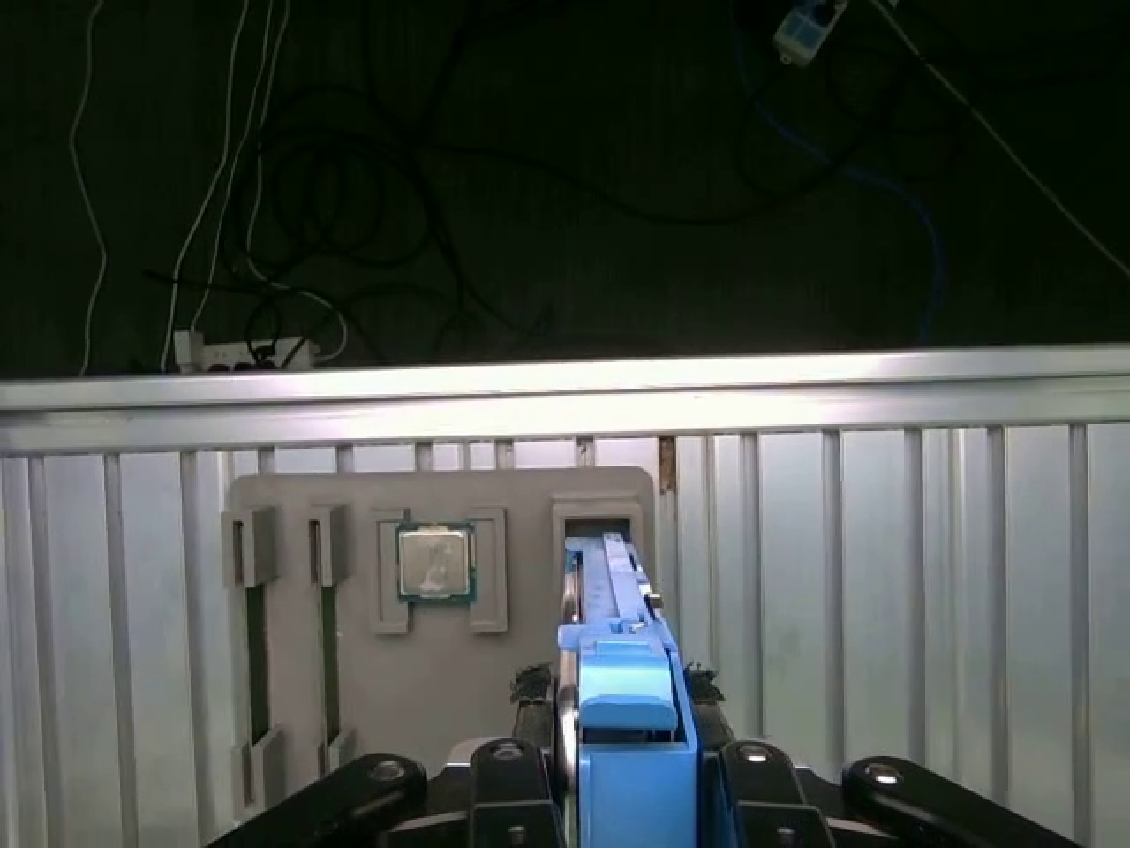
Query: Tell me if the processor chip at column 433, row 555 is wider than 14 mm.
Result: yep
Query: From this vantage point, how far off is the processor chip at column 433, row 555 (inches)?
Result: Its depth is about 13 in.
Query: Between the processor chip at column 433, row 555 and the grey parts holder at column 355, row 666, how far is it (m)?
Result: approx 0.07 m
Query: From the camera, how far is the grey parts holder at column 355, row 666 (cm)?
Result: Depth: 34 cm.
